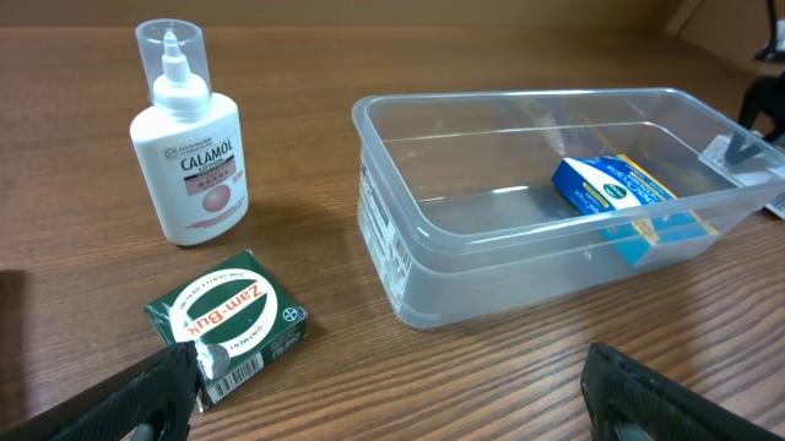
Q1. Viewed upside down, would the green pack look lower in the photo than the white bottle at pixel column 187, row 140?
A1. No

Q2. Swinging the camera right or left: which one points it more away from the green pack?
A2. Right

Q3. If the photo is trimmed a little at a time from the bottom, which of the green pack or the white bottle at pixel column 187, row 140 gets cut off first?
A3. The green pack

